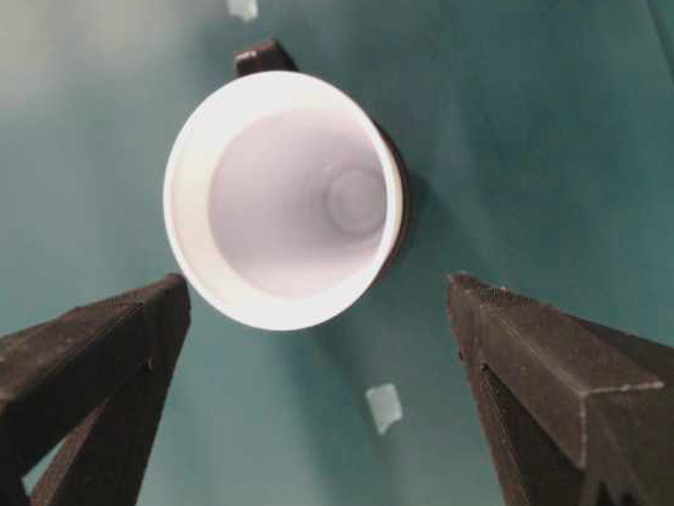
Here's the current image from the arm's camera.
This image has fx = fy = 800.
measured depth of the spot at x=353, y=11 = 13.3 inches.
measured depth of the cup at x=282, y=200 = 12.0 inches.
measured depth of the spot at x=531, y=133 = 12.9 inches.
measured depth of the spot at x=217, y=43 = 13.6 inches.
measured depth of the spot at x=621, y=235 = 12.7 inches.
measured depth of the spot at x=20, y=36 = 14.1 inches.
